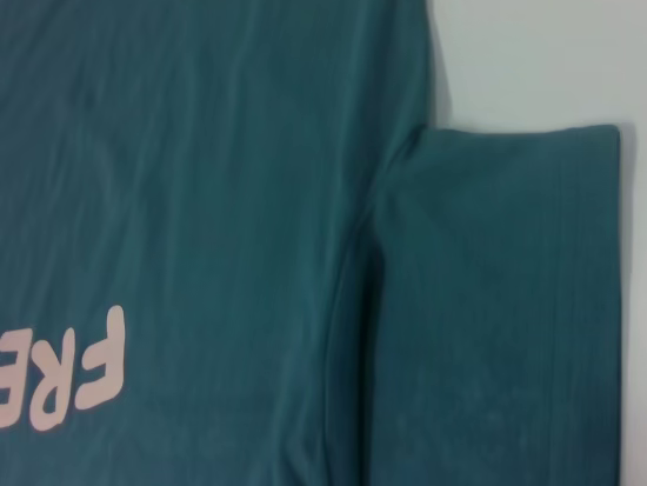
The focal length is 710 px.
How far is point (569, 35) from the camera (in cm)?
27.4
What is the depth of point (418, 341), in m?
0.261
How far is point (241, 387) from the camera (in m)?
0.299
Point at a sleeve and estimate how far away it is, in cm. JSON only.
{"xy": [492, 366], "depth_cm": 24.3}
